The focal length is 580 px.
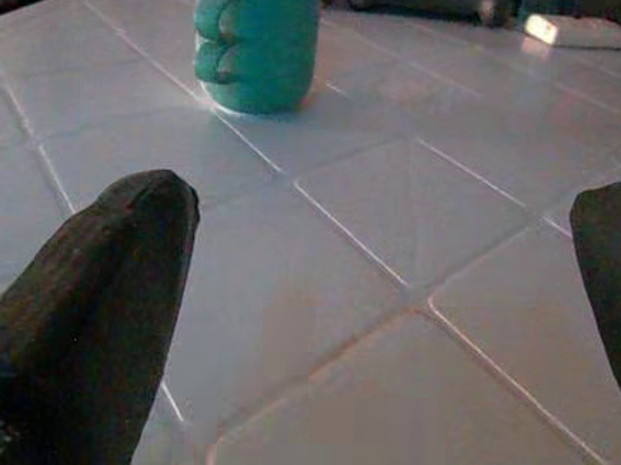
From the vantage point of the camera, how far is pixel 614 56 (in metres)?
0.610

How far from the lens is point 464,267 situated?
10.18 inches

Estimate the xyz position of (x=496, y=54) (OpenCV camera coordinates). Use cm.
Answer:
(18.8, -18.0, 56.1)

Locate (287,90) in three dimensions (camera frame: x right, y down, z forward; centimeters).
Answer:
(-1.4, -9.1, 36.5)

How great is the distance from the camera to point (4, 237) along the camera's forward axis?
0.247m

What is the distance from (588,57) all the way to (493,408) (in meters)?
0.528

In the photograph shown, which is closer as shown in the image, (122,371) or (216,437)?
(122,371)

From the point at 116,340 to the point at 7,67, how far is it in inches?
16.17

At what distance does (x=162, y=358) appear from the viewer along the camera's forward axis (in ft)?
0.286

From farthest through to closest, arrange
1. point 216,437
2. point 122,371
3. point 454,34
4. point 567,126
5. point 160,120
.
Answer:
1. point 454,34
2. point 567,126
3. point 160,120
4. point 216,437
5. point 122,371

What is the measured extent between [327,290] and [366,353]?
3.5 centimetres

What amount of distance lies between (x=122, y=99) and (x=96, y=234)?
0.331m

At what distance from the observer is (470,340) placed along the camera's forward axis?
0.221 metres

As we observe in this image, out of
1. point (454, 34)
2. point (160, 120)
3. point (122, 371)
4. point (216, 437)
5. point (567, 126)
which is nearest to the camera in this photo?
point (122, 371)

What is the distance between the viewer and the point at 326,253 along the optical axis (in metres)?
0.257

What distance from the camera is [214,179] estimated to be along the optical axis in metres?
0.303

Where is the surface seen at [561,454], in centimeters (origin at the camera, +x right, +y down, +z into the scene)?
(7.9, 7.0, 18.3)

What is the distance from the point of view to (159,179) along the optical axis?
9.2cm

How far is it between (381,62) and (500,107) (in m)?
0.121

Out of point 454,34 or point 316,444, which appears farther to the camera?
point 454,34

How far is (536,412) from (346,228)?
118 mm

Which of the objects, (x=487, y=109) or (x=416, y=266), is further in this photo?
(x=487, y=109)

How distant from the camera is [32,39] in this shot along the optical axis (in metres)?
0.472
